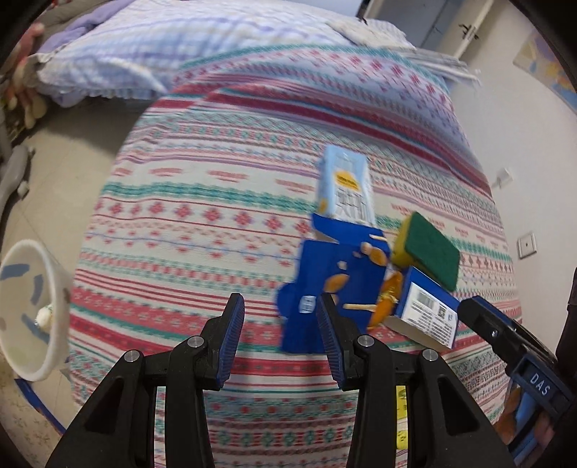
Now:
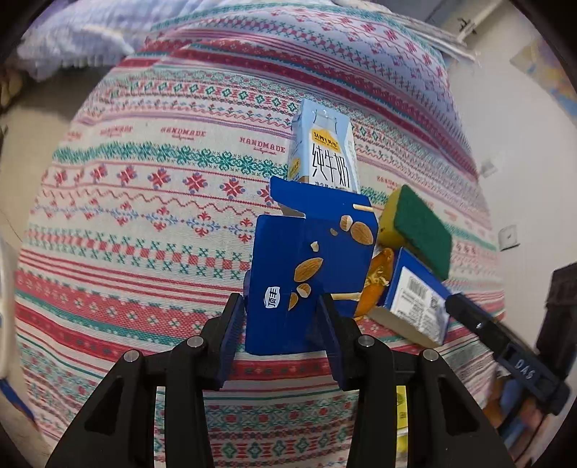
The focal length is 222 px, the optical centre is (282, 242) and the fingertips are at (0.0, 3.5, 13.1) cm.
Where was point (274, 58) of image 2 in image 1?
[297, 101]
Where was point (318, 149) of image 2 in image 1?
[340, 190]
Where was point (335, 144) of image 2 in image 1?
[354, 184]
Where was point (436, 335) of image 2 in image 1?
[444, 340]
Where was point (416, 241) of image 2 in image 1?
[424, 260]
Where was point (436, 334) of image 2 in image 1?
[444, 339]
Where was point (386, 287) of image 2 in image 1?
[396, 301]
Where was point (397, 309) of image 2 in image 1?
[407, 317]
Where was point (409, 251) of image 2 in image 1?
[418, 269]
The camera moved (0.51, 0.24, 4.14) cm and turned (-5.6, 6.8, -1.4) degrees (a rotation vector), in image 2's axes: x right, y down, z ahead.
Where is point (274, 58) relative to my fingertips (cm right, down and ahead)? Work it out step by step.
In image 1: (297, 101)
Lens distortion: too large to triangulate
Estimated depth ≈ 19.1 cm
Right of the camera ≈ -0.9 cm
Down from the camera ≈ -21.3 cm
Offset = (right, down, depth) − fingertips = (-0.9, -21.3, 19.1) − (0.0, 3.5, 13.1) = (-0.9, -24.8, 6.0) cm
If I closed now, would that point be between the fingertips? no
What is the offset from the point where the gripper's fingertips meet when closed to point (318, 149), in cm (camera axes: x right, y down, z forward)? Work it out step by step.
In image 1: (340, 190)
Lens distortion: too large to triangulate
Estimated depth ≈ 14.8 cm
Right of the camera ≈ 2.6 cm
Down from the camera ≈ -6.7 cm
Offset = (right, down, depth) − fingertips = (2.6, -6.7, 14.8) − (0.0, 3.5, 13.1) = (2.6, -10.2, 1.7) cm
If I closed now, would that point be between the fingertips? no
